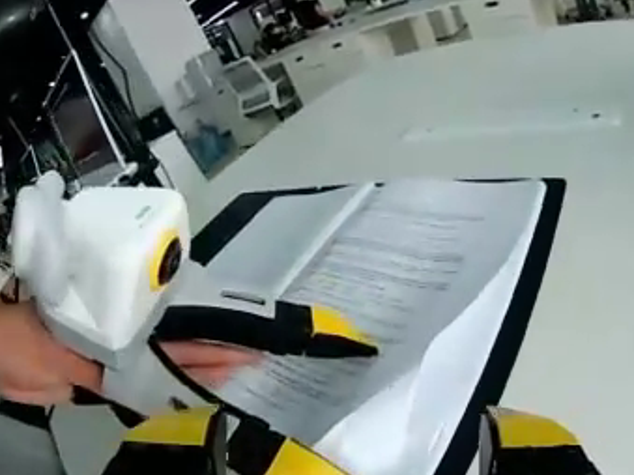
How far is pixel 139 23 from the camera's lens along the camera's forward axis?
12.445 ft

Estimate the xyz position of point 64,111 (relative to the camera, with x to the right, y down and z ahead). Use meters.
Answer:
(-0.541, -0.268, 0.685)

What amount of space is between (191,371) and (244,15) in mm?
5726

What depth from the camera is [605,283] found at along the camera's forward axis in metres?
0.200

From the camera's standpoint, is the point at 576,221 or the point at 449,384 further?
the point at 576,221

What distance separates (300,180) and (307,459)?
0.446 meters

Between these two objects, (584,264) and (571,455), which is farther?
(584,264)

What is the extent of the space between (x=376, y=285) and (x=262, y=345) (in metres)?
0.107

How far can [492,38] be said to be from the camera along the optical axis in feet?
2.727

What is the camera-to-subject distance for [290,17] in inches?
184.82

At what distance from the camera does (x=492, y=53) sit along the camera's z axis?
27.94 inches

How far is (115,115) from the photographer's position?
2.053 feet

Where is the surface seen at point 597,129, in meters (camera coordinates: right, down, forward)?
(0.295, -0.117, 0.331)

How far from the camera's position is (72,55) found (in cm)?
53.7

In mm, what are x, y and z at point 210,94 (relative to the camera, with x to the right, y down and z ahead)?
(-1096, -1449, 3733)

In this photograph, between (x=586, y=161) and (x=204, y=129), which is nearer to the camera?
(x=586, y=161)

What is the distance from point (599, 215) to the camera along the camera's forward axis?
0.801ft

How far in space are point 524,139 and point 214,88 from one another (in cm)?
374.8

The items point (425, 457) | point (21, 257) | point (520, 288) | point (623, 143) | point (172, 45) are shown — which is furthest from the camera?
point (172, 45)

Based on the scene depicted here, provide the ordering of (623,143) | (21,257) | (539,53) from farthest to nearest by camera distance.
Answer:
(539,53) > (623,143) > (21,257)

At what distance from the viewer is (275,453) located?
0.163 metres

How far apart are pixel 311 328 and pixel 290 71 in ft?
10.217

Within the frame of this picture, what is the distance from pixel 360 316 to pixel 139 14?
492.6cm
